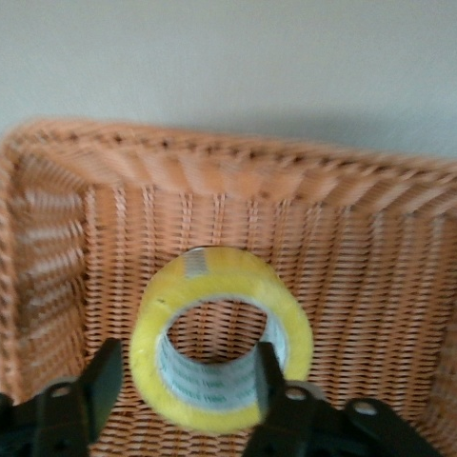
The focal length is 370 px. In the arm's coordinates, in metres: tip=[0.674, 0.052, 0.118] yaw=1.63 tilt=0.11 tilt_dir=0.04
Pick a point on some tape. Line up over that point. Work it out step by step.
Tape: pixel (222, 296)
Spot straight below the gripper: (197, 284)
Error right in the picture: about 0.017 m
Error up in the picture: about 0.015 m, after correcting for the viewing angle (in raw pixels, the point is below the landing spot)
Picture right, in the arm's axes = (cos(yaw), sin(yaw)) = (cos(1.63), sin(1.63)) = (-0.059, 0.998)
Picture up, in the arm's axes = (-sin(yaw), cos(yaw)) = (-0.998, -0.059)
Move = error right * picture right + error up * picture up = 0.017 * (-0.059, 0.998) + 0.015 * (-0.998, -0.059) = (-0.016, 0.016) m
Target = tip + move = (0.674, 0.052) + (-0.016, 0.016) = (0.658, 0.068) m
Distance to move = sqrt((-0.016)^2 + 0.016^2) = 0.023 m
Lined up already (within 0.02 m)? 0.023 >= 0.02, so no
